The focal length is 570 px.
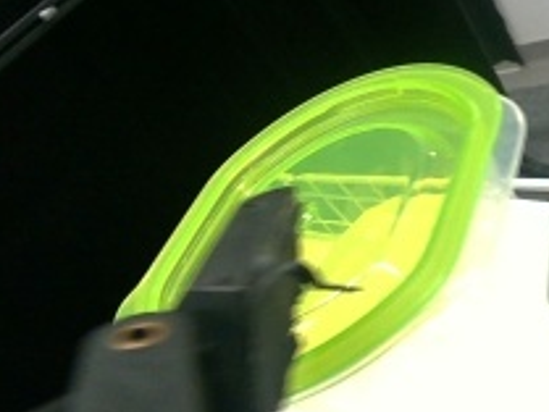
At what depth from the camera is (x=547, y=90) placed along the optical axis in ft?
5.36

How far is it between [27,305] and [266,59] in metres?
0.67

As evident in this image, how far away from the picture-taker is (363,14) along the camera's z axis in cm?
140.1

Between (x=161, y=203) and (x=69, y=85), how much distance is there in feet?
0.89

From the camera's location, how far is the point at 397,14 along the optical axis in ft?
4.51

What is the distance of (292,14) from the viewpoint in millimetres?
1277

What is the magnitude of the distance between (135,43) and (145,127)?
15.7 cm

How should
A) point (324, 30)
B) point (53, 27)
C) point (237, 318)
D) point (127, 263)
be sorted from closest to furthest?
point (237, 318)
point (53, 27)
point (127, 263)
point (324, 30)

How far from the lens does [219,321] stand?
0.252 ft

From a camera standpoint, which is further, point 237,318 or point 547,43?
point 547,43

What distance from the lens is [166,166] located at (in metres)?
1.19

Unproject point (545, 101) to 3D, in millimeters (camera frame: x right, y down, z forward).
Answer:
(812, -318, 1605)

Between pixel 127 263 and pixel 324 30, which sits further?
pixel 324 30

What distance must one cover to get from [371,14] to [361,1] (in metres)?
0.04

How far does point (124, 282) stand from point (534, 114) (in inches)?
47.84

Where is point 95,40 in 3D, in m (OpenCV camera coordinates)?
(-0.312, -0.297, 1.090)

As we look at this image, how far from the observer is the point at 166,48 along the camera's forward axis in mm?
1155

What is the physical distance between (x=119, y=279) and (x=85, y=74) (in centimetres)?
38.6

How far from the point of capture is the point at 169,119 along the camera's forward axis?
1.18 meters

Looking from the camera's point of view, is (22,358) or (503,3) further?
(503,3)

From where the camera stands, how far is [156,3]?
1.13 metres

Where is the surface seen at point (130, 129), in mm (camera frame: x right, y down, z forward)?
(-266, -145, 1146)

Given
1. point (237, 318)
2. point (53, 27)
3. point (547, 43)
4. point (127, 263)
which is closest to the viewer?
point (237, 318)
